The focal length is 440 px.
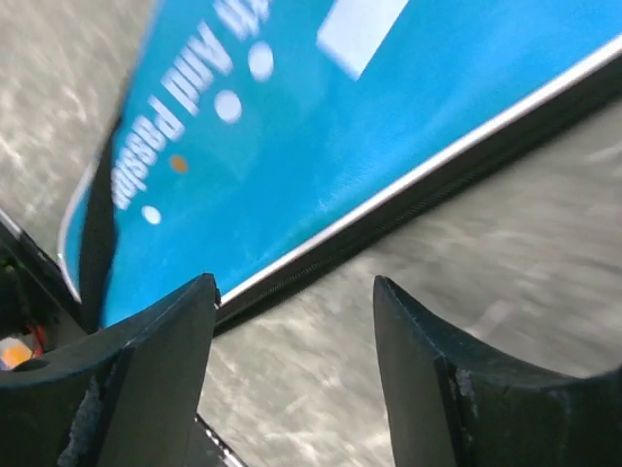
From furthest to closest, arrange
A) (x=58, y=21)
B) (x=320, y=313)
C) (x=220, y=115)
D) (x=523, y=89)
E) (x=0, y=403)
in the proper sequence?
(x=58, y=21) → (x=320, y=313) → (x=220, y=115) → (x=523, y=89) → (x=0, y=403)

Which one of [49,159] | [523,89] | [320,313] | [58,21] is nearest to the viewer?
[523,89]

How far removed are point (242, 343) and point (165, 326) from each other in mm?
156

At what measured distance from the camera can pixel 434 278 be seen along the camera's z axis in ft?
0.61

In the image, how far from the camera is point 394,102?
149 mm

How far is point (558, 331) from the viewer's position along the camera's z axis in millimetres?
168

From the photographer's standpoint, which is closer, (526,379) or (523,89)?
(526,379)

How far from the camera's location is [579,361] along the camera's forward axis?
167mm

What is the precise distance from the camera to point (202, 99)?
191mm

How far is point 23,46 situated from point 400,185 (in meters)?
0.27

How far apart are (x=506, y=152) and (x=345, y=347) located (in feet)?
0.40

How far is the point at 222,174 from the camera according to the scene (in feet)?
0.65

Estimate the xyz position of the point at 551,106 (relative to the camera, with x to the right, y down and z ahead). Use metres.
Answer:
(0.069, -0.036, 0.126)

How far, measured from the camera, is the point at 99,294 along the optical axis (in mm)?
267

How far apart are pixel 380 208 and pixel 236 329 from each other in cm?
12.9

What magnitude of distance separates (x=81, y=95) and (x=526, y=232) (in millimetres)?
251

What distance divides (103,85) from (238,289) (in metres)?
0.15

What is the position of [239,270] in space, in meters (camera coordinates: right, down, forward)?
(-0.033, 0.017, 0.203)

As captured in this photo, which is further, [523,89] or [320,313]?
[320,313]

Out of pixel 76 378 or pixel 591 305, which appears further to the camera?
pixel 591 305

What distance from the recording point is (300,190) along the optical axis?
17.7cm

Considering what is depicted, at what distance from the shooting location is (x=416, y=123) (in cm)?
14.5

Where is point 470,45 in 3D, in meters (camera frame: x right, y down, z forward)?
(0.048, -0.056, 0.132)
